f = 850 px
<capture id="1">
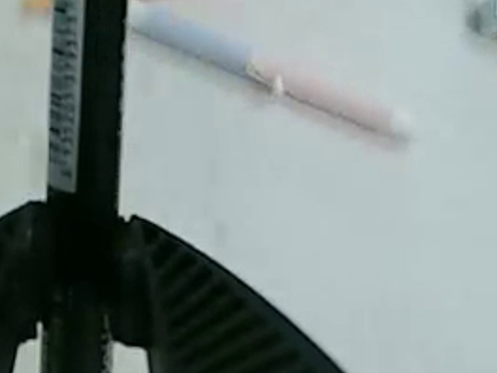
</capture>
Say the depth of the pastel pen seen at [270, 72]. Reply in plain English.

The pastel pen seen at [270, 72] sits about 37 cm away.

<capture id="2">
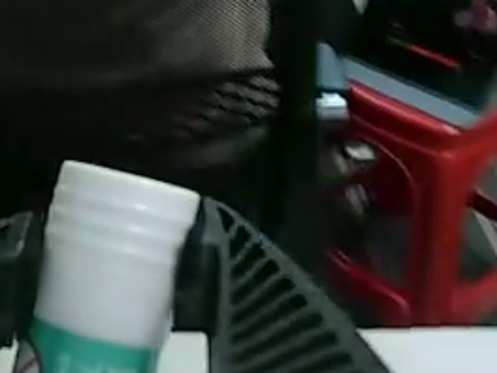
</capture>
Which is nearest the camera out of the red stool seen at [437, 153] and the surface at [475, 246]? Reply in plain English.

I'd say the red stool seen at [437, 153].

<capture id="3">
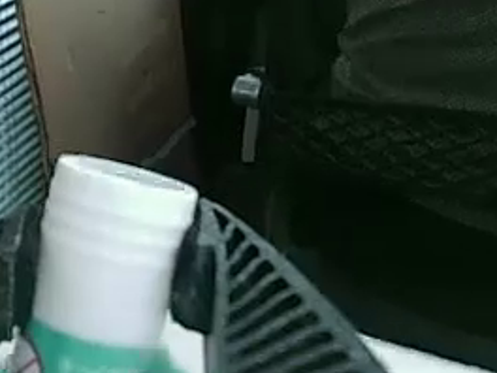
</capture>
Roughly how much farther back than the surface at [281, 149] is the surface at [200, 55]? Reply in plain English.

Roughly 77 cm.

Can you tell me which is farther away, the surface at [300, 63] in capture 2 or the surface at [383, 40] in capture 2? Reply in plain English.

The more distant is the surface at [383, 40] in capture 2.

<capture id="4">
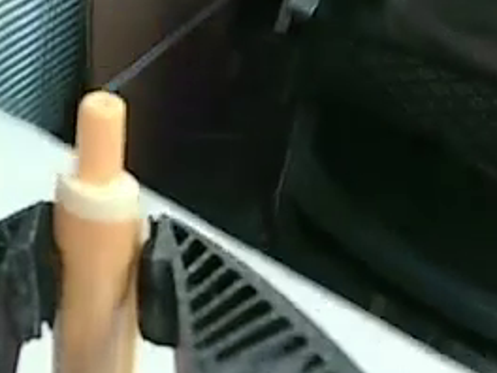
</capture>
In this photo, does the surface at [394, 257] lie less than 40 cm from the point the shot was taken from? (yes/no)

No

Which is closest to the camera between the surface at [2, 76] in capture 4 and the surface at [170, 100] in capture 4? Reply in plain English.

I'd say the surface at [2, 76] in capture 4.

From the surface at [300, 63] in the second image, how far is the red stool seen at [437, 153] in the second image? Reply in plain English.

Looks like 54 cm.

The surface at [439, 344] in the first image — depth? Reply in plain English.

Looks like 36 cm.

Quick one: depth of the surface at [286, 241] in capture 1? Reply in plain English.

The camera is 35 cm from the surface at [286, 241] in capture 1.

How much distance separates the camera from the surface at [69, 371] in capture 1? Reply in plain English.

About 12 cm from the camera.

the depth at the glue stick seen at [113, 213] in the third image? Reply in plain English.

Close to 12 cm.

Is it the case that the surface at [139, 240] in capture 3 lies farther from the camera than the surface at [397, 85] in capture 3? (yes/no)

No

